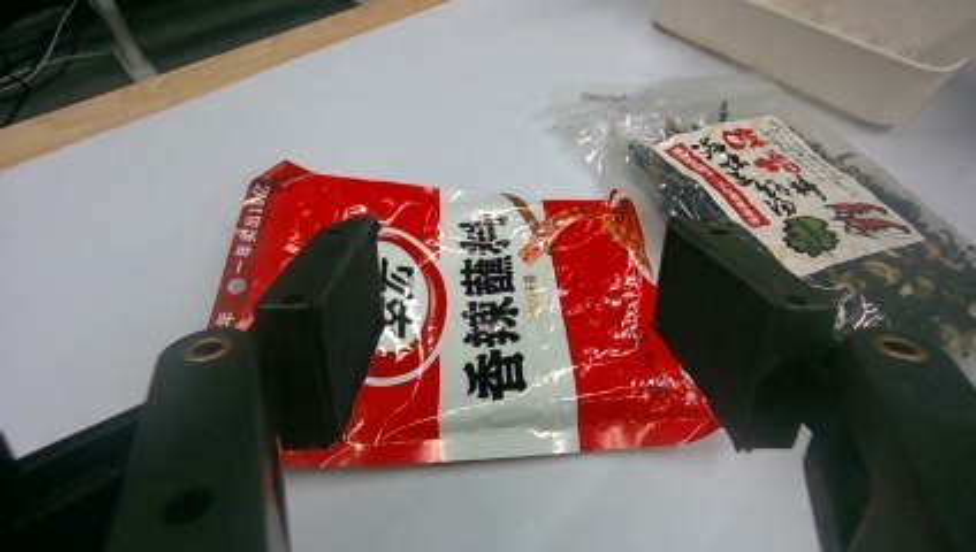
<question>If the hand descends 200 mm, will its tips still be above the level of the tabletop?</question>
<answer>no</answer>
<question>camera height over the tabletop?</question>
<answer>210 mm</answer>
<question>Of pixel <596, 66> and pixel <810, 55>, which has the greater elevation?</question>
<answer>pixel <810, 55></answer>
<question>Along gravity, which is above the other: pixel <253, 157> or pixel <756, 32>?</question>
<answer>pixel <756, 32></answer>
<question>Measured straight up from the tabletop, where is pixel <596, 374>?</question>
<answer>16 mm</answer>
